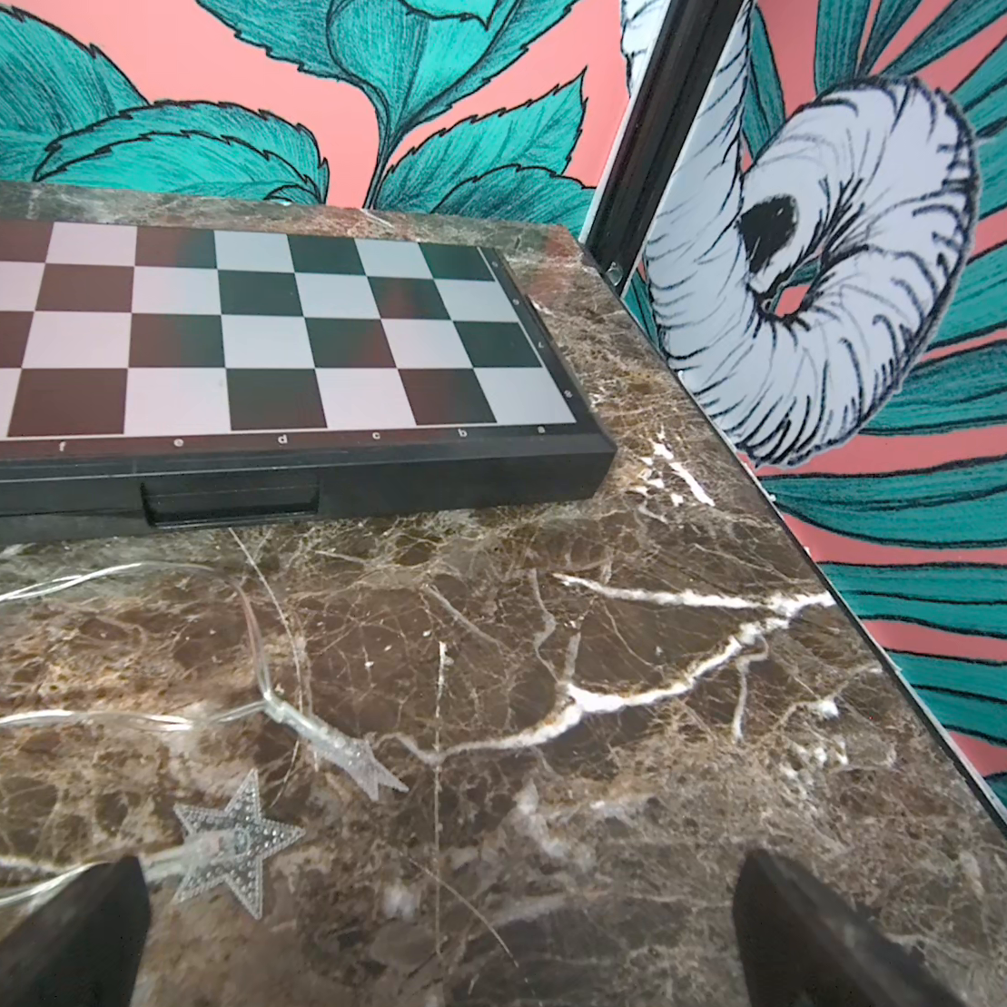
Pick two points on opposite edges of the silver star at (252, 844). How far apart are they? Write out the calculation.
Physical size ≈ 2.6 cm
Edge pixels: (185, 844), (291, 844)
Size in pixels = 291 - 185 = 106 px
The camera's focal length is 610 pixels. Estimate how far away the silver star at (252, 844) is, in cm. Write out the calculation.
Distance = focal length · physical size / size in pixels = 610 · 2.6 / 106 = 15.0 cm
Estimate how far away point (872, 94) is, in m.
0.288
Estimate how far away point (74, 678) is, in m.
0.171
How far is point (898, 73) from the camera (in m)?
0.277
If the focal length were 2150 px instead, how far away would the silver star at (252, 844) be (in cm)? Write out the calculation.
Distance = focal length · physical size / size in pixels = 2150 · 2.6 / 106 = 52.7 cm
